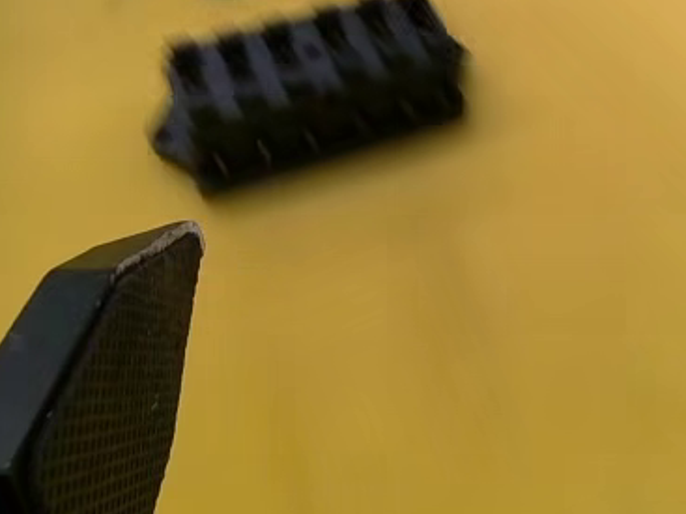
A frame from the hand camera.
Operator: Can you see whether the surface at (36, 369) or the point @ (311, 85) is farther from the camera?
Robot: The point @ (311, 85).
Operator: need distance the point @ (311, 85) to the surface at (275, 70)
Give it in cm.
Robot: 1.2 centimeters.
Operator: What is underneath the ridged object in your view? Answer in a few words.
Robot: A yellow surface
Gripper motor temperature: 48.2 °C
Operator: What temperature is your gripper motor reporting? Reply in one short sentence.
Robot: My gripper motor is reporting 48.2 °C.
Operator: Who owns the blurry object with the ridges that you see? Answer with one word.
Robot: Unknown
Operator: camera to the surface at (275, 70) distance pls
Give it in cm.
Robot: 21.6 centimeters.
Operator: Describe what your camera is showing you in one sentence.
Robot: A blurry black, ribbed object lies on a plain yellow surface, with a dark, textured gripper finger at the lower left.
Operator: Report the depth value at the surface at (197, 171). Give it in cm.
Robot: 21.8 centimeters.
